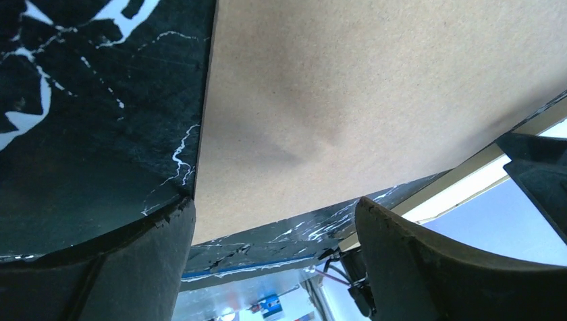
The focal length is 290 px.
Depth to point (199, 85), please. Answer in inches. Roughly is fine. about 3 inches
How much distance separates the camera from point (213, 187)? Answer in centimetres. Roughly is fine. about 15 centimetres
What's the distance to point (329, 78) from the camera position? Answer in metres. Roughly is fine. about 0.11 metres
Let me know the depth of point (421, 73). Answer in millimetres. about 132 millimetres
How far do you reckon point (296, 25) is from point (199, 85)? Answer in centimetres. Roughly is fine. about 3 centimetres
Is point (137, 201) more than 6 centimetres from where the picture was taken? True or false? true
